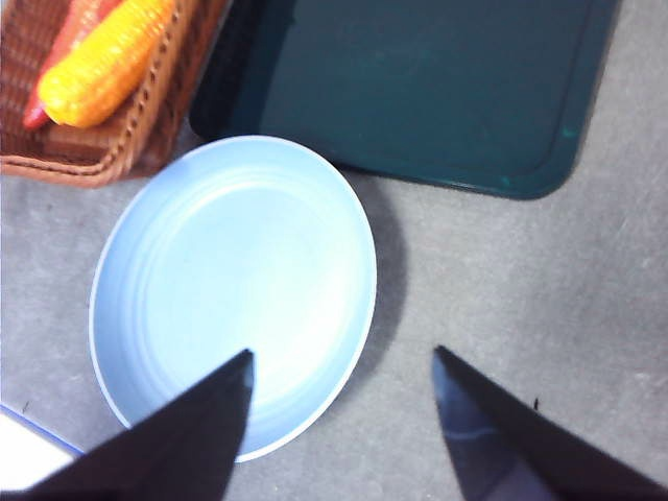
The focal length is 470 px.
how much deeper in the frame is the plate @ 235,283 than the surface at 521,220
I need it in inches. Roughly is fine.
=> Roughly 2 in.
For the surface at 117,323 and the surface at 525,453, whose distance to the camera is larger?
=> The surface at 117,323 lies farther out.
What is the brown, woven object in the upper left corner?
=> It is a basket.
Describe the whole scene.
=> A round light-blue plate sits on a grey surface, with a dark green tray above it and a brown woven basket holding yellow corn and something red at the upper left. The dark, blurry fingers of a gripper reach in from the bottom edge.
Which object, the corn @ 105,57 or the surface at 614,454, has more distance to the camera?
=> The farther one is the corn @ 105,57.
ok so the surface at 5,265 and the surface at 179,236, which one is further away from the camera in this shot
=> I think the surface at 5,265.
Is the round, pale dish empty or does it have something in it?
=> The round, pale dish is empty.
